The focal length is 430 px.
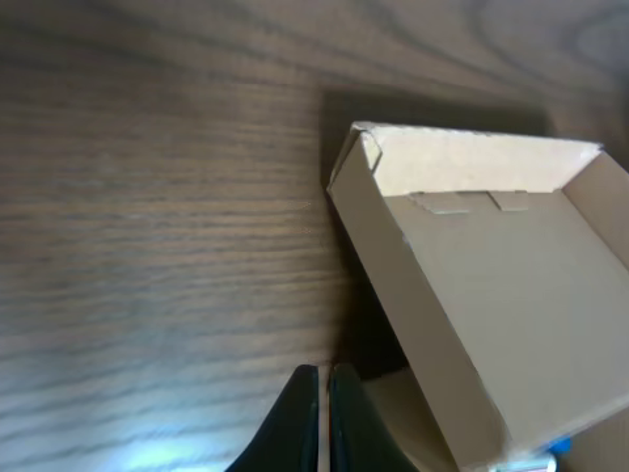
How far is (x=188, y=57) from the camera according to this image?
18.2 centimetres

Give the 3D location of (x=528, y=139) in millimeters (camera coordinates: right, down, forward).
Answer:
(124, -56, 242)

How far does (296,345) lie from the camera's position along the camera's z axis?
21.8 cm

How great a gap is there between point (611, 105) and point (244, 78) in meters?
0.33

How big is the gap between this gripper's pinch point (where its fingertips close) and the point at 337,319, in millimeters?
135

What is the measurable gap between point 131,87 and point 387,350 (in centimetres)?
18.9

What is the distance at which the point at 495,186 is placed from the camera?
26.4 centimetres

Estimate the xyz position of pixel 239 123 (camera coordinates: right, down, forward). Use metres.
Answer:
(-0.034, -0.051, 0.196)

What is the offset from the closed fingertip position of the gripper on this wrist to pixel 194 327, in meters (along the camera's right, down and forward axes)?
(-0.054, 0.007, 0.096)

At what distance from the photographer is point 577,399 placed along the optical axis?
182 mm

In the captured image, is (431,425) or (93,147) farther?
(431,425)

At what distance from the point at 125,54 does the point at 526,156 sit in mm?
220

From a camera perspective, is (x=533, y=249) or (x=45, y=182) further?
(x=533, y=249)

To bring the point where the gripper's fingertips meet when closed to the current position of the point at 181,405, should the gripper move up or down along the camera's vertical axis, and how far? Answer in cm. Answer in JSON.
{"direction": "down", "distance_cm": 4.2}

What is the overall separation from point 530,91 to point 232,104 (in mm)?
225

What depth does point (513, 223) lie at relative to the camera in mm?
251

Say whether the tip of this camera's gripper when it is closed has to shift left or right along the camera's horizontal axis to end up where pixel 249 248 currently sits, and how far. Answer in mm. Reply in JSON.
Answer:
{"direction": "left", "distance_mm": 31}

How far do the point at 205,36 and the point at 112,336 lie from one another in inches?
5.24

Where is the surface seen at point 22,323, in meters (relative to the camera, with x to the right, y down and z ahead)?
(-0.108, 0.032, 0.159)

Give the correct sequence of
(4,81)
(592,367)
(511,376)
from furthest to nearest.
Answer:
(592,367)
(511,376)
(4,81)

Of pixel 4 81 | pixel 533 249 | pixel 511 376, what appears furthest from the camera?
pixel 533 249

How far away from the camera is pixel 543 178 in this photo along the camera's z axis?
0.913 feet

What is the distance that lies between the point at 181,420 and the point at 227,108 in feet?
0.46

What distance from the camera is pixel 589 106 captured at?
0.34 m

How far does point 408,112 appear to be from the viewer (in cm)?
24.6

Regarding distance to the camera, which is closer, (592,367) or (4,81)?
(4,81)

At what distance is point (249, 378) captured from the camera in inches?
8.10
